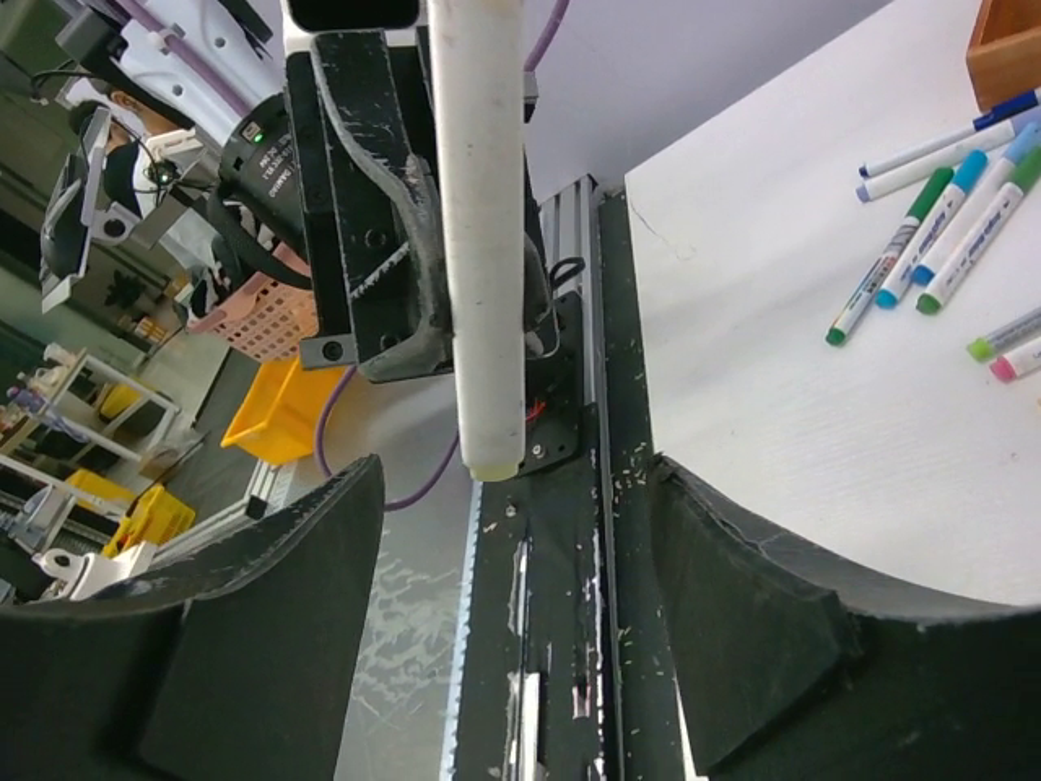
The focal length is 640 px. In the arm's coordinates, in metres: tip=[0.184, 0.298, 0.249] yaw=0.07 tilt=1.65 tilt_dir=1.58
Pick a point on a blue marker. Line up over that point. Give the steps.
Blue marker: pixel (872, 170)
Spot straight below the gripper: (838, 722)
Error right in the picture ≈ 0.149 m
Error up in the picture ≈ 0.338 m
Picture right, in the arm's axes = (cos(yaw), sin(yaw)) = (cos(0.07), sin(0.07)) = (0.998, 0.070)
Picture up, in the arm's axes = (-sin(yaw), cos(yaw)) = (-0.070, 0.998)
Move = error right · picture right + error up · picture up = 0.149 · (0.998, 0.070) + 0.338 · (-0.070, 0.998) = (0.125, 0.348) m
Target = tip + move = (0.184, 0.298) + (0.125, 0.348) = (0.309, 0.646) m
Distance to move = √(0.125² + 0.348²) = 0.370 m
Lined up already (within 0.02 m)? 0.370 ≥ 0.02, so no
